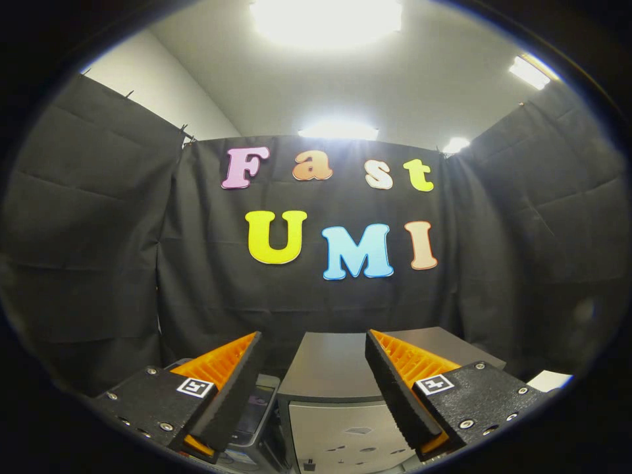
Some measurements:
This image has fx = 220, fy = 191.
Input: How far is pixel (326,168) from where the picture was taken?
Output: around 1.195 metres
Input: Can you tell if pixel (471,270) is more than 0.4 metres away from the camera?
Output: yes
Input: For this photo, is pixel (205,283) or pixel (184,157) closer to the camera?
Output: pixel (205,283)
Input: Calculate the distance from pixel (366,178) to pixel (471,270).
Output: around 0.824 metres
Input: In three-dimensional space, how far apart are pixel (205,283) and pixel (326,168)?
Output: around 0.975 metres
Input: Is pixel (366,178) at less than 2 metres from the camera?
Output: yes
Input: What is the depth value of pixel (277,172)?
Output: around 1.182 metres
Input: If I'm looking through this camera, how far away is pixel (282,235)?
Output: around 1.097 metres
